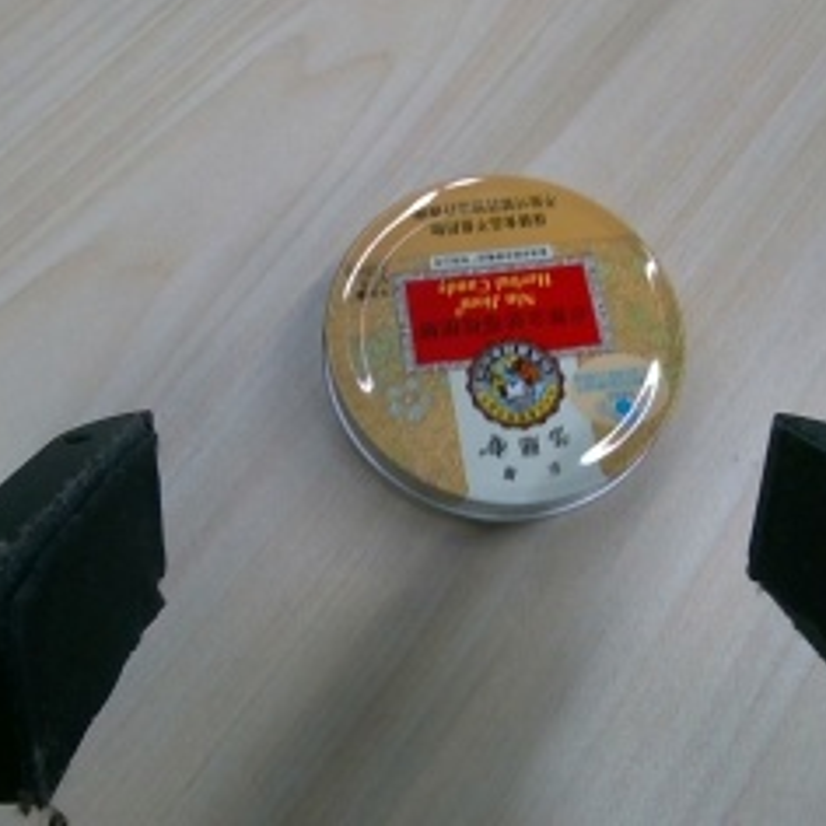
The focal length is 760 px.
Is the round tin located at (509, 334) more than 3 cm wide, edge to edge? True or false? True.
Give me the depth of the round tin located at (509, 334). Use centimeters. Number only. 14.7
